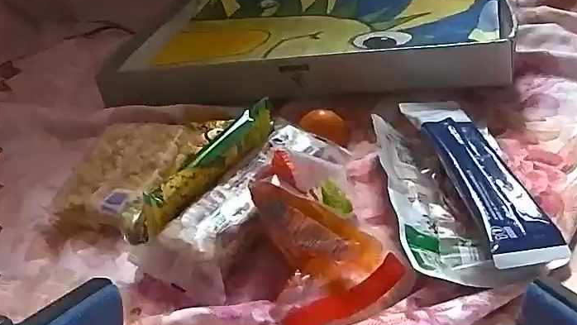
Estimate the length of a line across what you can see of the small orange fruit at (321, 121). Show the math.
True span ≈ 3.9 cm
Opposite edges: (301, 114), (350, 133)
Apparent span = √((350 - 301)² + (133 - 114)²) = 53 px
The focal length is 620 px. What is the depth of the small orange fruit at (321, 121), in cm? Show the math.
Depth = focal length · true span / apparent span = 620 · 3.9 / 53 = 45.6 cm
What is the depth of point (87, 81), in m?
0.596
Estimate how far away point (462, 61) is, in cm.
45.9
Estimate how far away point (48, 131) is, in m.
0.512
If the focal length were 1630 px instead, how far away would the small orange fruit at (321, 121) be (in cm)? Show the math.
Depth = focal length · true span / apparent span = 1630 · 3.9 / 53 = 119.9 cm
